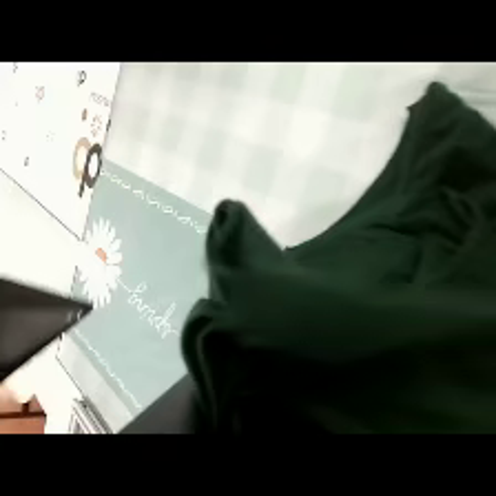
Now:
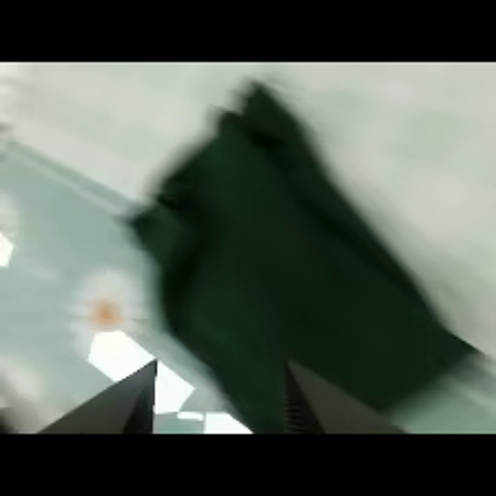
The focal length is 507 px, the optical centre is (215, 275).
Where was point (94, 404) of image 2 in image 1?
on the gripper
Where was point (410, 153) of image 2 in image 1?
out of view
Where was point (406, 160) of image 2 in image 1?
out of view
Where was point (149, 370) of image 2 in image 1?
on the gripper
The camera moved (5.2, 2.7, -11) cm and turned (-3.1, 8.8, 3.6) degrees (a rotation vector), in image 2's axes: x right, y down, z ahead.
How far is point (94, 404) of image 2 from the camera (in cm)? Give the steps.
Same point in image 1: it moves with the camera, so can't triangulate
Depth ≈ 14.9 cm
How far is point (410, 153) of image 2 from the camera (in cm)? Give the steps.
Same point in image 1: out of view, so can't triangulate
Depth ≈ 35.8 cm
